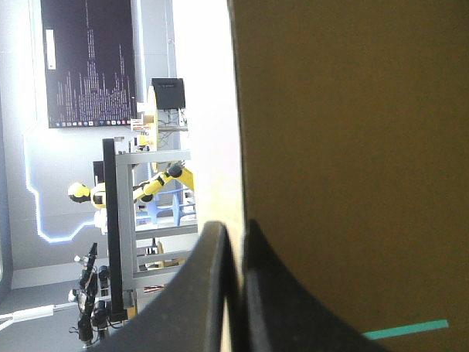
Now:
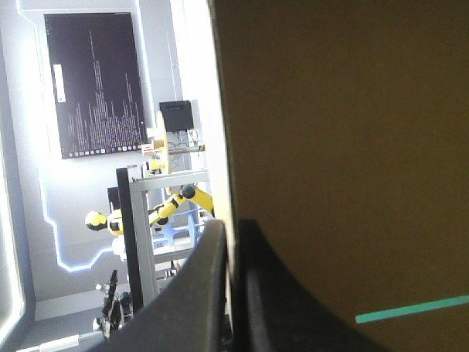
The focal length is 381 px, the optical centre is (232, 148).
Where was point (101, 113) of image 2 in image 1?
[92, 84]
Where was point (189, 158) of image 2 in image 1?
[179, 137]
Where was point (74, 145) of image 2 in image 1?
[62, 114]
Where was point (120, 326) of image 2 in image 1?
[96, 299]
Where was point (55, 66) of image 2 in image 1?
[47, 31]
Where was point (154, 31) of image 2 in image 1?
[152, 4]
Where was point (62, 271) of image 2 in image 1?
[42, 241]
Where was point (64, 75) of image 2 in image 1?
[56, 41]
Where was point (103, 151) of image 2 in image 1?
[91, 123]
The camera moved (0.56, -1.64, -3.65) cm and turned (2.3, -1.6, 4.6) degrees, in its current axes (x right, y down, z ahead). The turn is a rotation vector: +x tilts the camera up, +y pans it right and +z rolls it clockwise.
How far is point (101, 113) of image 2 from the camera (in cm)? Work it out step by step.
Same point in image 1: (92, 84)
Lens distortion: small
Without the rotation = (92, 84) rotated by (-2.3, 1.6, -4.6) degrees = (101, 111)
Shift in y = 111 - 113 = -2 px, too small to triangulate
Depth by eye ≈ 560.1 cm
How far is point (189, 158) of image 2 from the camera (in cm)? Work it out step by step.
Same point in image 1: (179, 137)
Lens distortion: small
Without the rotation = (179, 137) rotated by (-2.3, 1.6, -4.6) degrees = (190, 156)
Shift in y = 156 - 158 = -2 px, too small to triangulate
Depth by eye ≈ 553.5 cm
